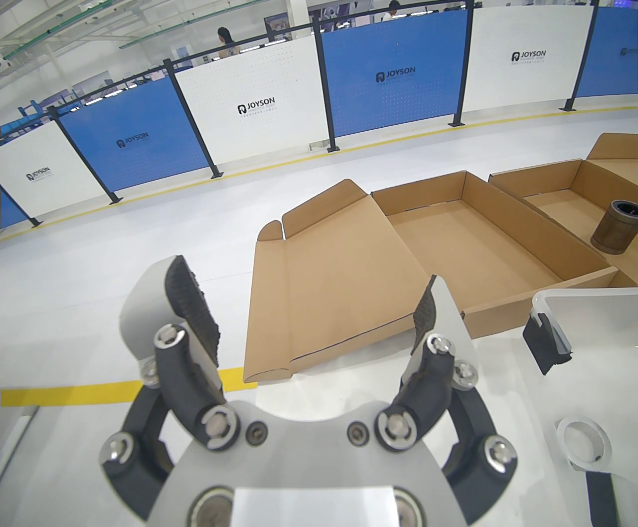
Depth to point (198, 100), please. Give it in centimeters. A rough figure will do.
232 cm

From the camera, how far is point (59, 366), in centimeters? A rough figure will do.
117 cm

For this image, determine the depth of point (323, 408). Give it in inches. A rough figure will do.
11 in

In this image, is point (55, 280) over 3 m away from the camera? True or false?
False

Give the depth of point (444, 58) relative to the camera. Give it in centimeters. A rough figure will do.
221 cm

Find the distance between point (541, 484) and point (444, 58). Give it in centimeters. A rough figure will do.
321 cm

